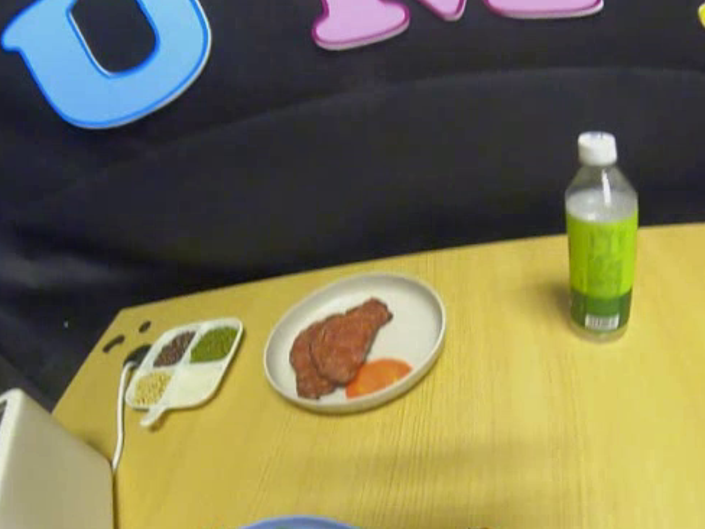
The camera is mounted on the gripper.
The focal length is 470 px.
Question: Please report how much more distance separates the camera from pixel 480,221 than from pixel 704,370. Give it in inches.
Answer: Approximately 11.6 inches.

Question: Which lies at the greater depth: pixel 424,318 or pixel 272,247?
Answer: Pixel 272,247.

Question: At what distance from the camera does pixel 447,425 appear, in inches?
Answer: Approximately 15.1 inches.

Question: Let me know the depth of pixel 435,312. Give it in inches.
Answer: Approximately 20.2 inches.

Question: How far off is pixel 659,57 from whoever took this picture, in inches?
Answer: Approximately 17.7 inches.

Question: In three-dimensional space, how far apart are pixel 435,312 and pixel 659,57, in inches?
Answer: Approximately 19.1 inches.

